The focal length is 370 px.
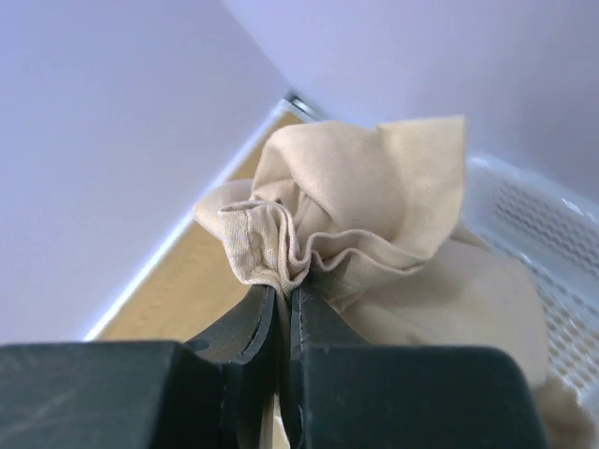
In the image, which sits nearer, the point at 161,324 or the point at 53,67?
the point at 53,67

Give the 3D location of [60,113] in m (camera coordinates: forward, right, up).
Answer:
(0.470, -0.309, 0.146)

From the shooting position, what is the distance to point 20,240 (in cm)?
54.2

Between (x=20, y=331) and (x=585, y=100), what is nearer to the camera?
(x=585, y=100)

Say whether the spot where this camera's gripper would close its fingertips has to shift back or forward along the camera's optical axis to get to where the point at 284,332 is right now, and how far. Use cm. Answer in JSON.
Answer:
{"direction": "back", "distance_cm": 5.3}

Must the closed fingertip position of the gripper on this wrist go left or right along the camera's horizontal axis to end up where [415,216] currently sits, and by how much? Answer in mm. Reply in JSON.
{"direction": "right", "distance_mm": 51}

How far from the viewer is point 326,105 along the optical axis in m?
0.596

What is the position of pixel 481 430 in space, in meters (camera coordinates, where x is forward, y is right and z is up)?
(0.029, 0.014, -0.016)

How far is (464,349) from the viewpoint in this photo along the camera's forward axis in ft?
0.109

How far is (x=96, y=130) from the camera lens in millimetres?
509

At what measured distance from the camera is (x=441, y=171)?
144 millimetres

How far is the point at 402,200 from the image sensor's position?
15.0 centimetres

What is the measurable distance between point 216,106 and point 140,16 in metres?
0.166

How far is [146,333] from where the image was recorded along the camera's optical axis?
0.656m

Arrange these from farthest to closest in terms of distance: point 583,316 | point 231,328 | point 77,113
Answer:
point 77,113
point 583,316
point 231,328

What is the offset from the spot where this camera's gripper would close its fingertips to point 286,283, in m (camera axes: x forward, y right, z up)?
(-0.035, 0.001, 0.002)

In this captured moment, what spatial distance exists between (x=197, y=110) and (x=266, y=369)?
57.4 cm

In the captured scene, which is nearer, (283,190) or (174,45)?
(283,190)

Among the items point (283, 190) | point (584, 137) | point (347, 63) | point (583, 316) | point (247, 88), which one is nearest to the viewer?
point (283, 190)

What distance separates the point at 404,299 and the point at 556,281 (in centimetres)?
32.1

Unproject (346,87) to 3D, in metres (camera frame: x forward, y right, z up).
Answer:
(0.490, 0.060, 0.186)

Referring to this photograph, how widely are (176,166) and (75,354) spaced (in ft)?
2.044

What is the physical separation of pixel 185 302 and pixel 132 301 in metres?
0.141

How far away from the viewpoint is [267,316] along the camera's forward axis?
92 millimetres

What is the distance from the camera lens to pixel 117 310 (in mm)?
714

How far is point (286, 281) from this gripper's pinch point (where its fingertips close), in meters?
0.035

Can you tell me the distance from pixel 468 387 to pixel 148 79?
56.9 centimetres
